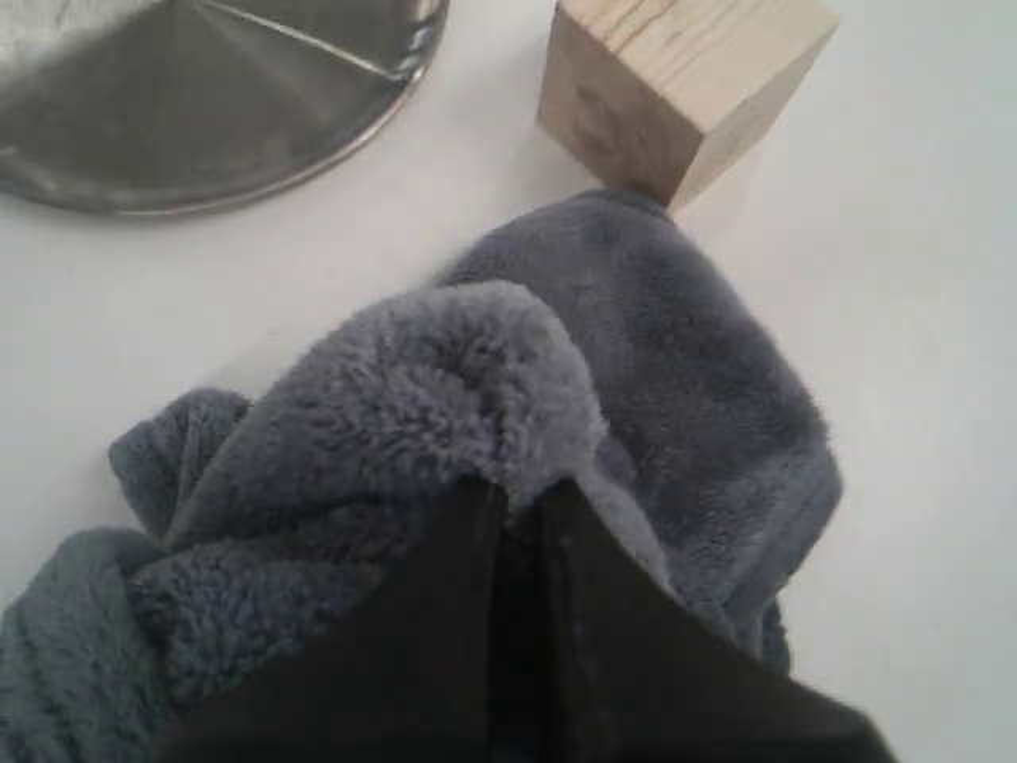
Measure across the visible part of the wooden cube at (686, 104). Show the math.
True size ≈ 10.5 cm
Edge pixels: (541, 104), (784, 104)
Apparent size = 784 - 541 = 243 px
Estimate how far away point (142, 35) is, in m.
0.367
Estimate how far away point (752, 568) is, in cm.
25.7
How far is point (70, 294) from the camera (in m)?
0.329
